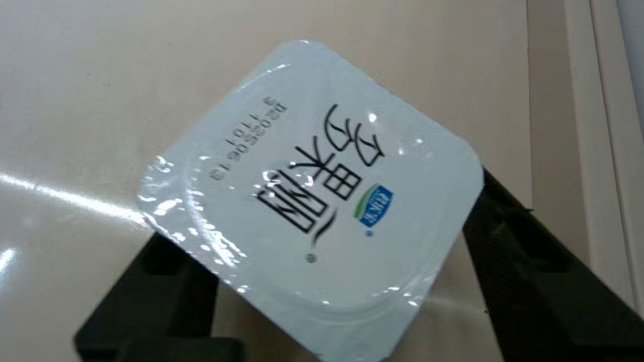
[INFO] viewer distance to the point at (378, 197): 0.081m
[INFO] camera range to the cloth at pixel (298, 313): no cloth in this image
